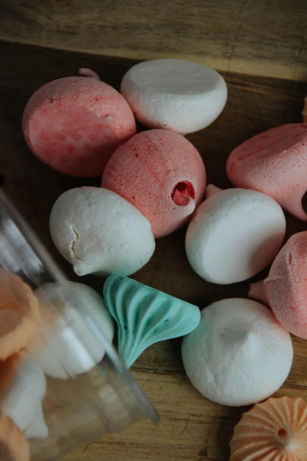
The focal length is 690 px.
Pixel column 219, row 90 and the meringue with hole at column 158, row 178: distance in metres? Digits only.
0.042

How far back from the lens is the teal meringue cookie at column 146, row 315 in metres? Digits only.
0.234

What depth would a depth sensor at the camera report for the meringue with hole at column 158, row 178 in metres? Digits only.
0.238

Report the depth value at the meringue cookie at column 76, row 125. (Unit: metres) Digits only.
0.246

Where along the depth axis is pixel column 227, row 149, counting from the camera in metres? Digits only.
0.269

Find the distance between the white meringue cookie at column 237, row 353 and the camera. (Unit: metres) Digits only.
0.238

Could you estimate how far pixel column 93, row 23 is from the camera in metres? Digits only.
0.271

